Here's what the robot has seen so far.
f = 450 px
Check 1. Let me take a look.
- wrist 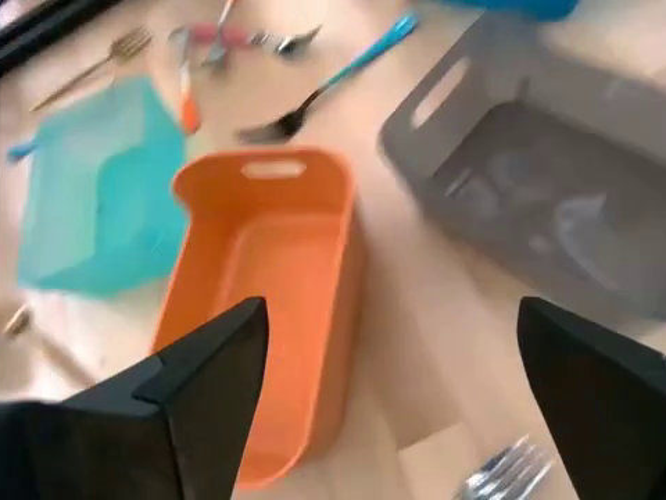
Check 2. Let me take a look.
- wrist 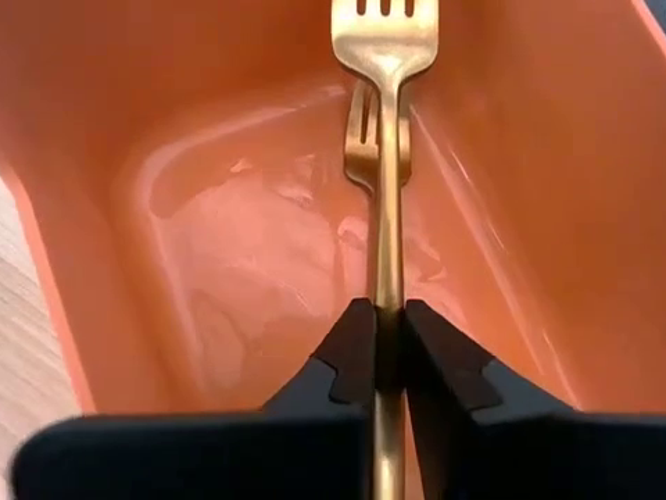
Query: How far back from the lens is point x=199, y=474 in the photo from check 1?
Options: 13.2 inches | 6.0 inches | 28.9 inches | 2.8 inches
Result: 2.8 inches
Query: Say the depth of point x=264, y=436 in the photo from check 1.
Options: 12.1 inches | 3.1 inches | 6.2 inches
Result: 12.1 inches
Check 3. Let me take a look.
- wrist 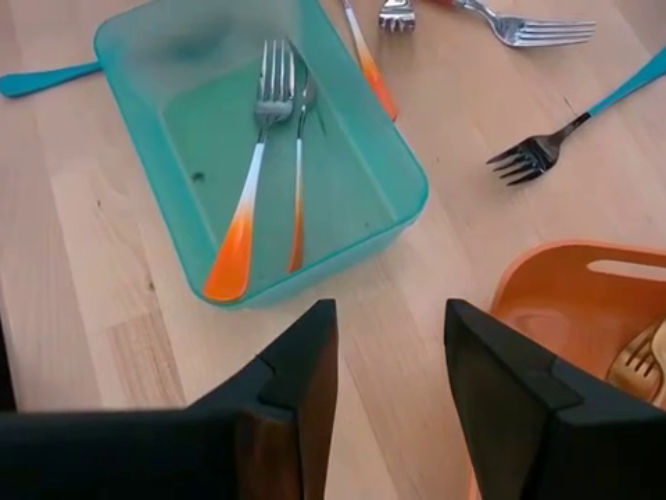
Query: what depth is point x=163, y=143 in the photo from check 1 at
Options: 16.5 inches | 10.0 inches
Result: 16.5 inches
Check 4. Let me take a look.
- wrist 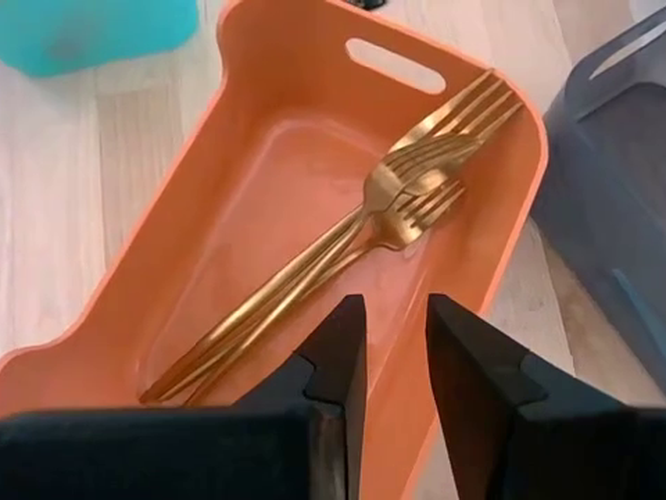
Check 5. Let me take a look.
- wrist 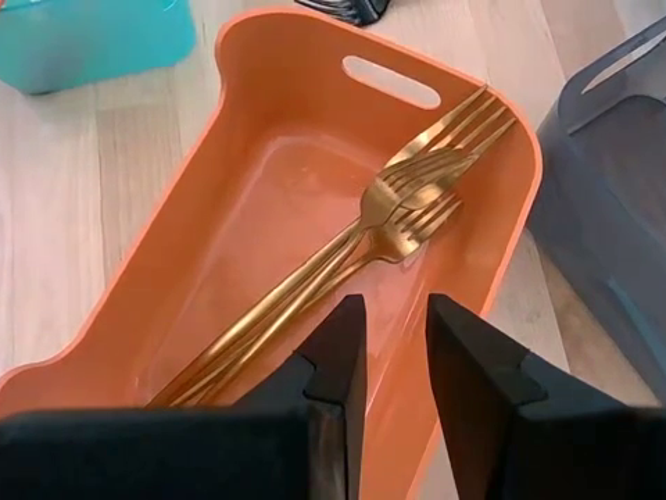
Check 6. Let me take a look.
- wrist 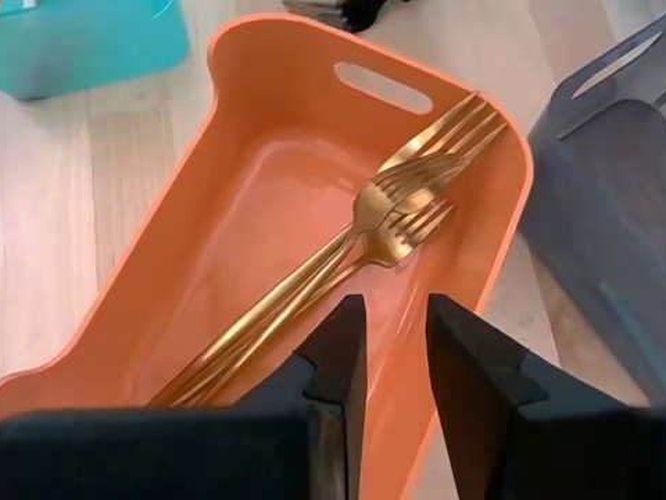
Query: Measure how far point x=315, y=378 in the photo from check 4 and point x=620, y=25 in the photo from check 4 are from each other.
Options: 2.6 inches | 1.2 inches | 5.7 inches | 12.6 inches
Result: 12.6 inches
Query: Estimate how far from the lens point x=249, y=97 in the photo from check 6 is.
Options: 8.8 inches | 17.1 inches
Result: 8.8 inches
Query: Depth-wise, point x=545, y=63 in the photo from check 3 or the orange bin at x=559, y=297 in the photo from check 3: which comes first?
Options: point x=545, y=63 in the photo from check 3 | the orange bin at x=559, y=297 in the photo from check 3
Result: the orange bin at x=559, y=297 in the photo from check 3
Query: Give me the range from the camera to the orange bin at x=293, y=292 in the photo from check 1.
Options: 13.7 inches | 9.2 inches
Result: 13.7 inches
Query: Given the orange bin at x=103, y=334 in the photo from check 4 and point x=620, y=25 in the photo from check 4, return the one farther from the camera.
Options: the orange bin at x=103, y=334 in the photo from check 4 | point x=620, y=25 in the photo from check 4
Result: point x=620, y=25 in the photo from check 4
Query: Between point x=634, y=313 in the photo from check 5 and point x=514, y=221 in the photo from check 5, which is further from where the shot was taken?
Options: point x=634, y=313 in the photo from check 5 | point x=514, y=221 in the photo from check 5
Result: point x=634, y=313 in the photo from check 5
